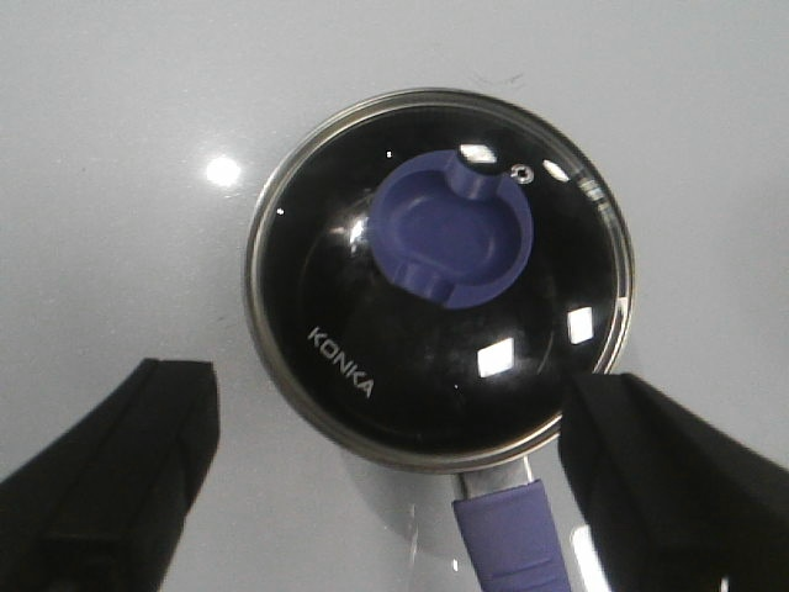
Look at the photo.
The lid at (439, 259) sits 22.4 centimeters from the camera.
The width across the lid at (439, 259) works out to 15.4 centimeters.
